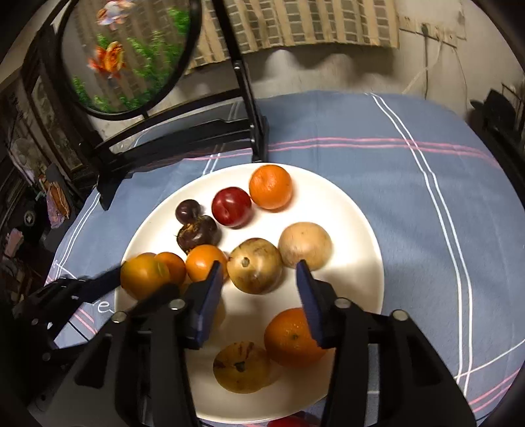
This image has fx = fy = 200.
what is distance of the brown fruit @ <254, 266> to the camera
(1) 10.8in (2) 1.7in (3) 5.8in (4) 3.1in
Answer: 3
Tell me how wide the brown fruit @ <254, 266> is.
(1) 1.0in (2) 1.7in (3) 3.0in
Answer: 2
